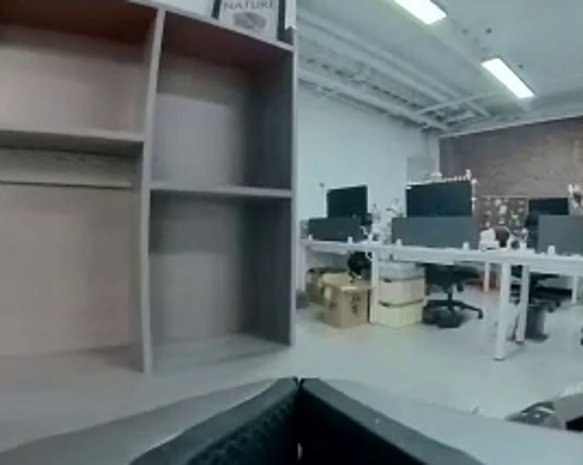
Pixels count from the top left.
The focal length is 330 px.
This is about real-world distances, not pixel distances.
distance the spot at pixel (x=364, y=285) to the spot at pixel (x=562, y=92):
4.2 metres
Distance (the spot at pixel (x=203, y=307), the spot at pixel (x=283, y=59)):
0.6 metres
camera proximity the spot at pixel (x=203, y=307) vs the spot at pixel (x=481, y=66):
the spot at pixel (x=203, y=307)
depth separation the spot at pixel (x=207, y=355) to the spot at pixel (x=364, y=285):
2.8 metres
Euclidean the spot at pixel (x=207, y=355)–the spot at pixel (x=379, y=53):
3.6 metres
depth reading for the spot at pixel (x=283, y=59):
0.7 metres
